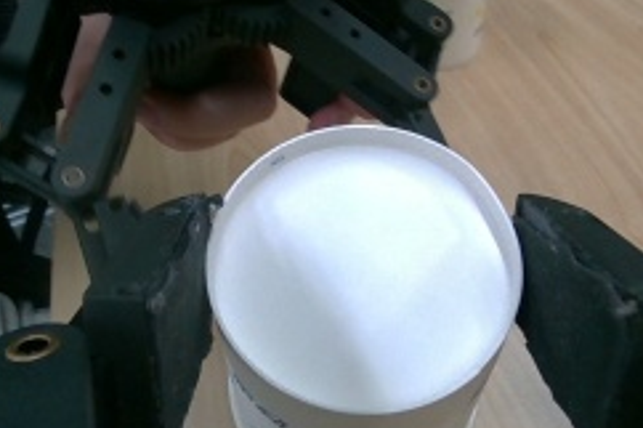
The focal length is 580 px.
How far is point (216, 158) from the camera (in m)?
0.377
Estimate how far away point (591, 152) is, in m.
0.320
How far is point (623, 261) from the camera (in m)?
0.076
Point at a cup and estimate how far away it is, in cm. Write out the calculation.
Position in the image: (365, 269)
Endpoints: (216, 317), (511, 317)
Apparent size = 511 − 216 = 295 px
True size ≈ 4.4 cm
Distance from the camera = focal length × true size ÷ apparent size = 580 × 4.4 ÷ 295 = 8.7 cm
